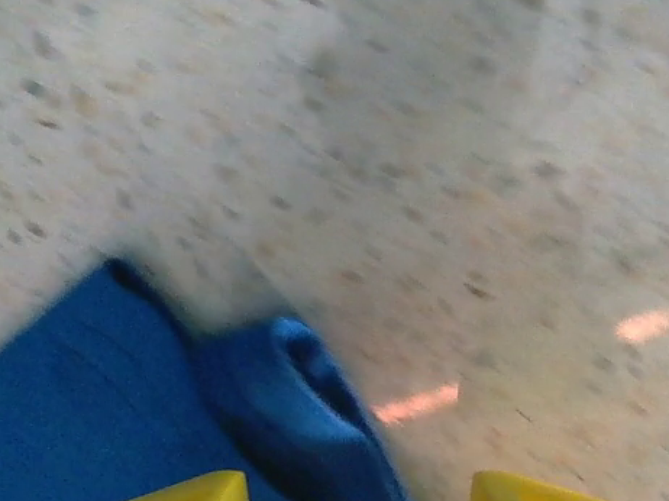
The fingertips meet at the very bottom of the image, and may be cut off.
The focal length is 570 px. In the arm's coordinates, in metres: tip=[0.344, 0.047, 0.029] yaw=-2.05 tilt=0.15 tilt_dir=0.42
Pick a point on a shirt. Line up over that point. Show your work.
Shirt: at (320, 429)
Where the gripper would land: (364, 460)
Gap right in the picture: about -0.008 m
Gap up in the picture: about 0.006 m
Picture right, in the arm's axes = (cos(yaw), sin(yaw)) = (cos(-2.05), sin(-2.05)) = (-0.461, -0.887)
Picture up, in the arm's axes = (-sin(yaw), cos(yaw)) = (0.887, -0.461)
Move = gap right * picture right + gap up * picture up = -0.008 * (-0.461, -0.887) + 0.006 * (0.887, -0.461) = (0.009, 0.004) m
New position = tip + move = (0.344, 0.047) + (0.009, 0.004) = (0.353, 0.051) m
Distance to move = sqrt(0.009^2 + 0.004^2) = 0.010 m
Lined up already (within 0.02 m)? 0.010 < 0.02, so yes
